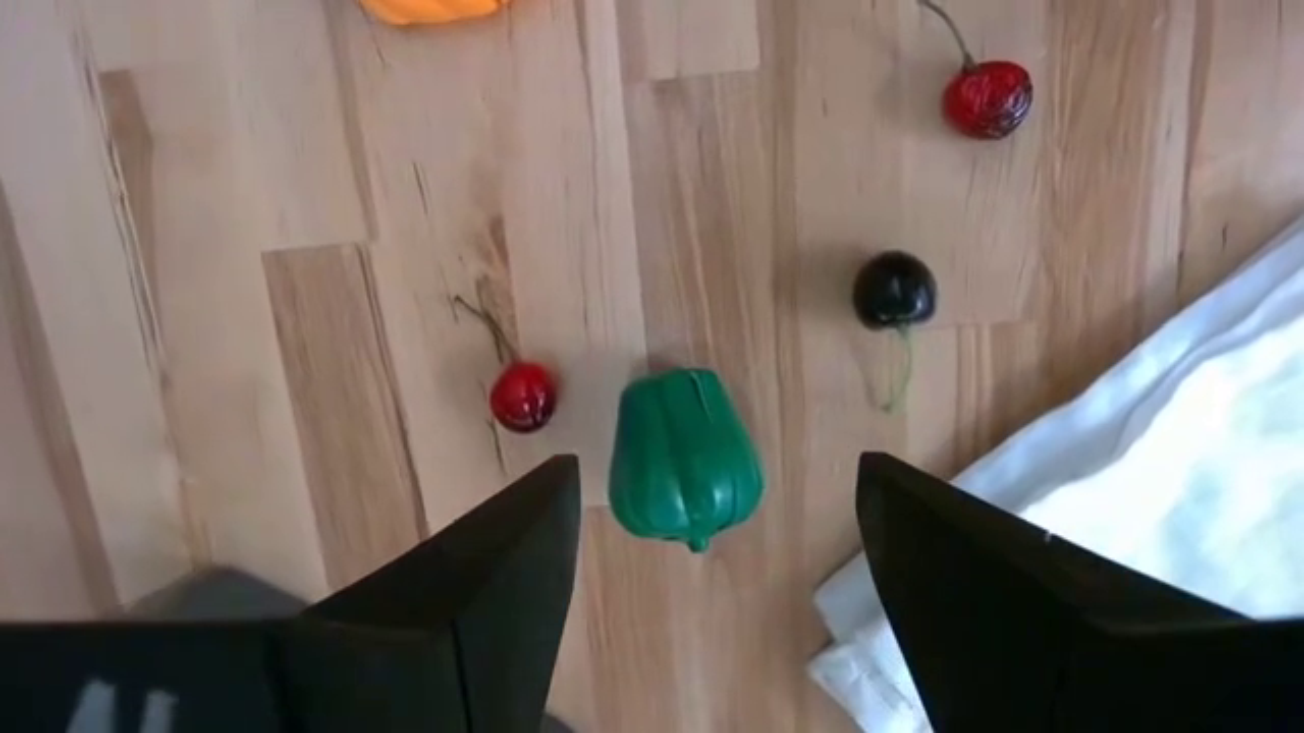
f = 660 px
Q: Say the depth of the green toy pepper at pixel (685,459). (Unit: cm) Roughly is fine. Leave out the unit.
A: 19
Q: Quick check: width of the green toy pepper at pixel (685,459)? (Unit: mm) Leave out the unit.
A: 46
